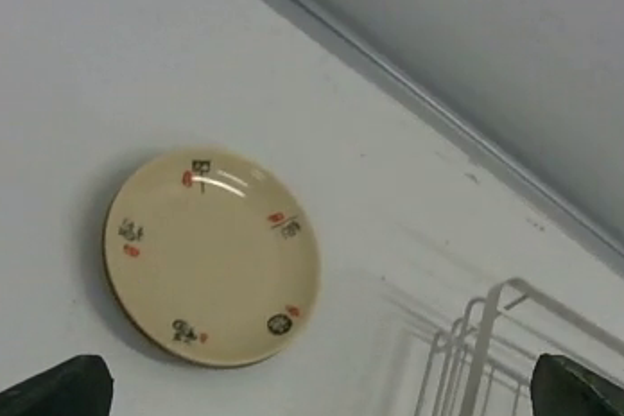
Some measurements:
1. Quick one: depth of the tan plate @ (208, 242)? Measure in inches. Tell me briefly.
Depth: 18.5 inches.
2. Measure the width of the tan plate @ (208, 242) from the image. Measure in inches. Tell me briefly.
roughly 5.8 inches
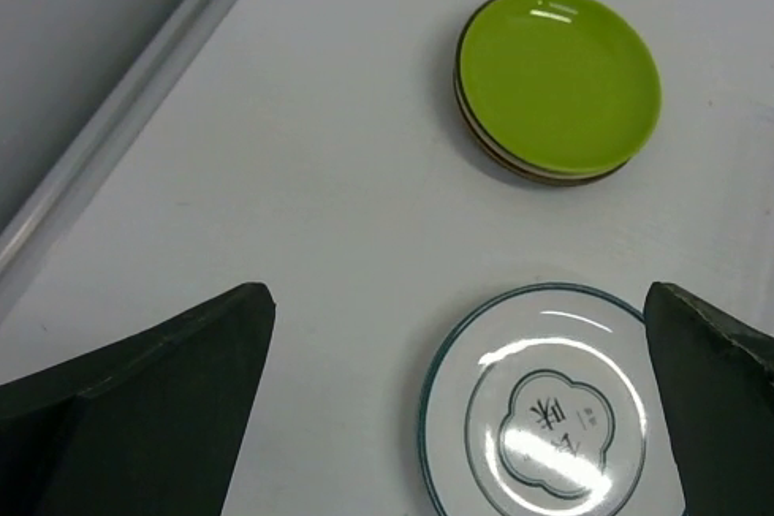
3. Quick one: depth of the pale plate @ (550, 472)? Measure in inches. Tell me briefly.
Depth: 15.0 inches.
4. Measure the width of the green plate @ (561, 84) from the image. Measure in inches. Tell me briefly.
roughly 6.1 inches
